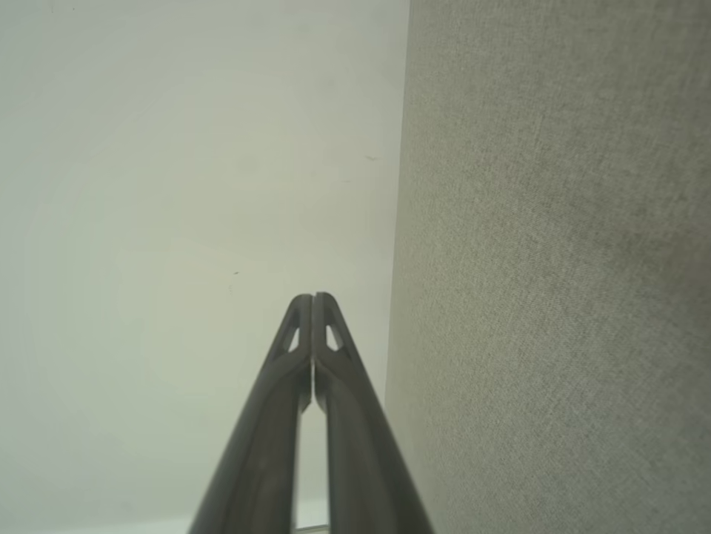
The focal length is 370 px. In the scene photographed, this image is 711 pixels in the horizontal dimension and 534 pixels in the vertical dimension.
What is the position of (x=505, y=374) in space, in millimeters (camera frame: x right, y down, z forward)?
(87, 63, 214)

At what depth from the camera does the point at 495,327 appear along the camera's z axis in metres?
0.23

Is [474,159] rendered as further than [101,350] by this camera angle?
No

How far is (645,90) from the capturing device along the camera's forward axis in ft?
0.43

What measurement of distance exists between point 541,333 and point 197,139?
0.42m

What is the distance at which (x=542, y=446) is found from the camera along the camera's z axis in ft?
0.60

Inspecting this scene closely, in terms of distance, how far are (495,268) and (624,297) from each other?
0.09 meters

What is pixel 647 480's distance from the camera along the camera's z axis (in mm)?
131

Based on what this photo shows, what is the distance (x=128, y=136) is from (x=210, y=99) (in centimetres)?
10.3

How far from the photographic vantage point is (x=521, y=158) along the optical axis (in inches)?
7.75

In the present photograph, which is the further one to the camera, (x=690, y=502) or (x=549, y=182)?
(x=549, y=182)

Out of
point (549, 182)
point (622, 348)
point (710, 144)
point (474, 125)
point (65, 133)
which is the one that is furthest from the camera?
point (65, 133)

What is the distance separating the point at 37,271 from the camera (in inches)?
17.05

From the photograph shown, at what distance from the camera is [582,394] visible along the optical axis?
0.16 m

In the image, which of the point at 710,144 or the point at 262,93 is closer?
the point at 710,144

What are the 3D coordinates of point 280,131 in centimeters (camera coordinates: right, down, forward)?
(-9.3, -16.6, 45.8)

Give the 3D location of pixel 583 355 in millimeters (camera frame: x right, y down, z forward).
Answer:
(97, 38, 159)

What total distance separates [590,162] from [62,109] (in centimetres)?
49.5

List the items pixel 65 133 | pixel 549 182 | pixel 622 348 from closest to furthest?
pixel 622 348, pixel 549 182, pixel 65 133

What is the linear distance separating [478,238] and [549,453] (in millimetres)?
128

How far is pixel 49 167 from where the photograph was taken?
1.311 ft

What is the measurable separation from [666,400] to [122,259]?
0.52 metres

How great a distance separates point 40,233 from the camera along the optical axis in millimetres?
419
